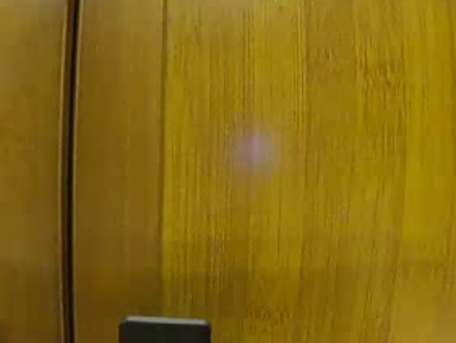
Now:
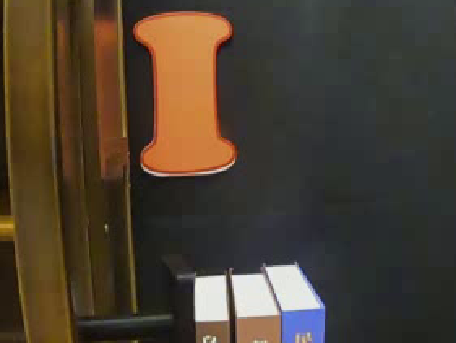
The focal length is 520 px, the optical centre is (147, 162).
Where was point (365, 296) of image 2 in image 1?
out of view
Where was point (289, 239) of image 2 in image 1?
out of view
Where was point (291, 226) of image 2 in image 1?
out of view
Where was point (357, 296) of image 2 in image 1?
out of view
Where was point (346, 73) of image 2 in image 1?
out of view
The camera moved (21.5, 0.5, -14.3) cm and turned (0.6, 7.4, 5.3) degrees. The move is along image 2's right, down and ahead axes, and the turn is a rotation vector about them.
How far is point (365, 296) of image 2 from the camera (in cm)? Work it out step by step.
In image 1: out of view, so can't triangulate
Depth by eye ≈ 74.5 cm
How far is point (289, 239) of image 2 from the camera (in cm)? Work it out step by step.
In image 1: out of view, so can't triangulate
Depth by eye ≈ 75.1 cm
